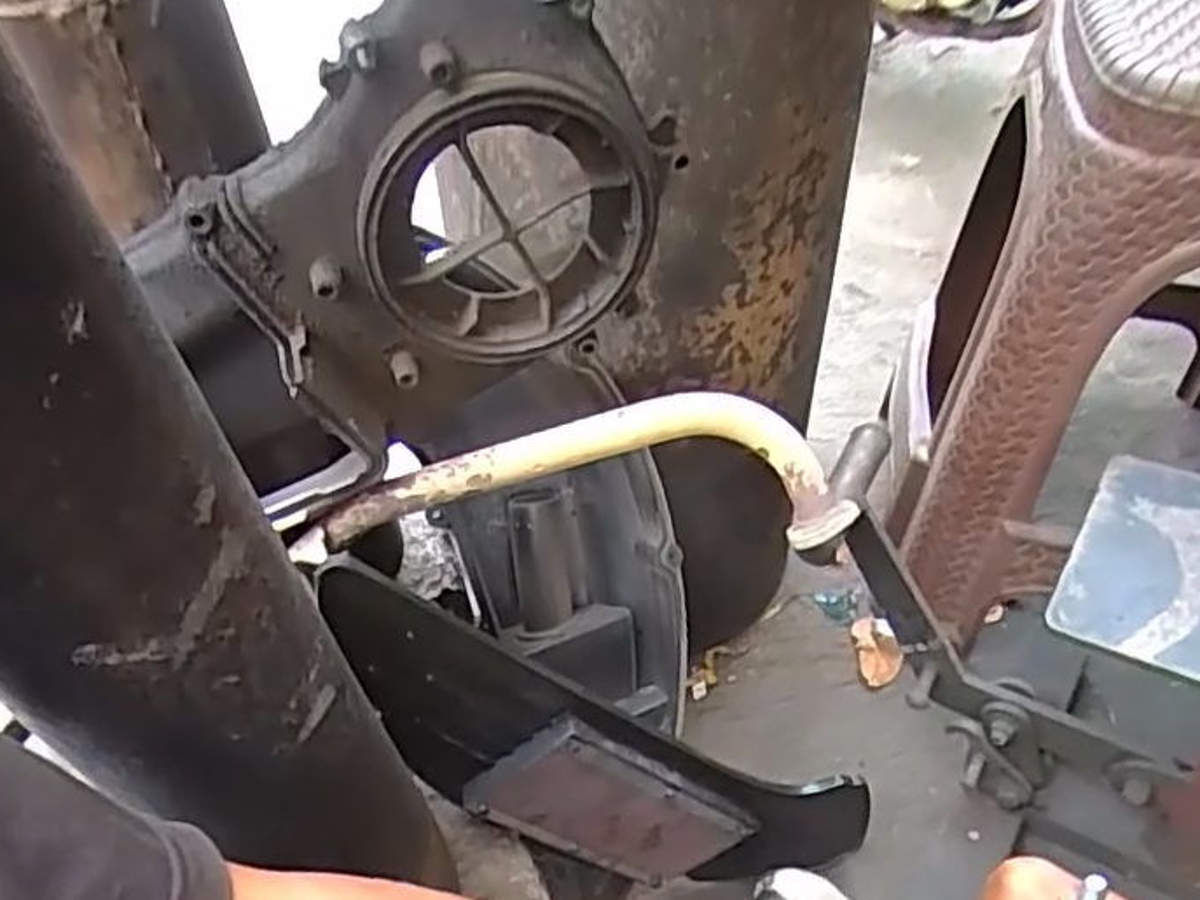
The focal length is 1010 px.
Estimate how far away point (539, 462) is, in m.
0.512
